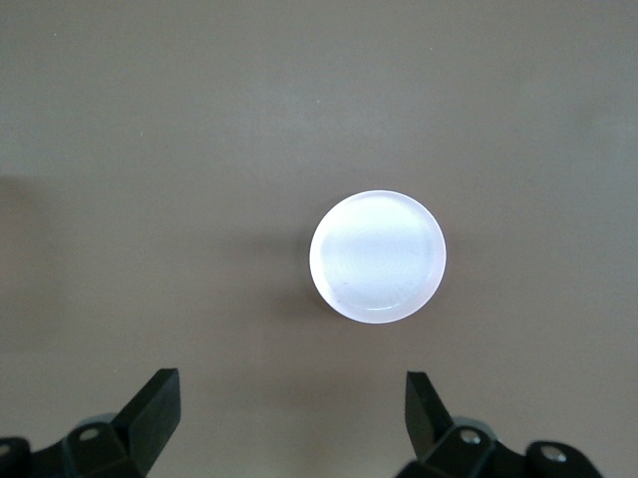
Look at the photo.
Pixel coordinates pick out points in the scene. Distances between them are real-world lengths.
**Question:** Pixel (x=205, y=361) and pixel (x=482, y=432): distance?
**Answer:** 52.9 centimetres.

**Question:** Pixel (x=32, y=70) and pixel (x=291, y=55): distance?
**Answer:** 34.4 centimetres.

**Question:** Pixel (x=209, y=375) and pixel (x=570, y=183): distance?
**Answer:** 58.4 centimetres.

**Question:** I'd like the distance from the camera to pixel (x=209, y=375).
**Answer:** 57.5 centimetres.

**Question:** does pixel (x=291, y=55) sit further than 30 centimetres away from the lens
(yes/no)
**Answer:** Yes.

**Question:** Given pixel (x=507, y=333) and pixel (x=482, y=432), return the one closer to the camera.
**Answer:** Pixel (x=482, y=432).

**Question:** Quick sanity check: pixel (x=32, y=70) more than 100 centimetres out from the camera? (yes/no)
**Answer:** No.

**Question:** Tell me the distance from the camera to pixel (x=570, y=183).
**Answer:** 52.6 centimetres.

